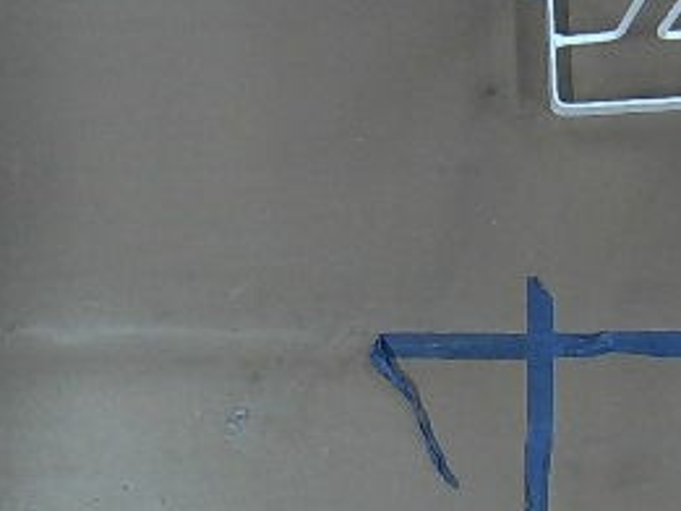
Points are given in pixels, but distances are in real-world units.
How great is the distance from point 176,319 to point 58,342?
48 millimetres

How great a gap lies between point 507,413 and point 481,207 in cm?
8.1

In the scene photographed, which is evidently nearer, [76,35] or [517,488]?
[517,488]

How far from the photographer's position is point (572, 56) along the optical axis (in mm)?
478

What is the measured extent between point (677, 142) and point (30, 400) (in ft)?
0.89

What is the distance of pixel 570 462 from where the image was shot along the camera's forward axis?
18.07 inches

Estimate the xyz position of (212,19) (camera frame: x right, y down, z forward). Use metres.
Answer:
(-0.050, -0.092, 0.492)

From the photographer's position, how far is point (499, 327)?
46.8 cm

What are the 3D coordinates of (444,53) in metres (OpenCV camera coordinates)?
(0.041, -0.078, 0.483)

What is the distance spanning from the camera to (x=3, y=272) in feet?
1.59

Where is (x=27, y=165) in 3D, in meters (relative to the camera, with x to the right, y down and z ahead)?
(-0.124, -0.035, 0.491)

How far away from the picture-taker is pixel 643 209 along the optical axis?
1.539 feet

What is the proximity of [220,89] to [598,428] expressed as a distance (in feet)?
0.65

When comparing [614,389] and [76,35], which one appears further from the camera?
[76,35]

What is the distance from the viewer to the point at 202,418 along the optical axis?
473mm

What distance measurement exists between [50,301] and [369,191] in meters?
0.13

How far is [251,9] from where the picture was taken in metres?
0.49

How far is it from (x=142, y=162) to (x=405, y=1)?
0.397ft

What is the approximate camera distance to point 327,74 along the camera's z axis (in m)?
0.49

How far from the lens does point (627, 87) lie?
0.47 metres
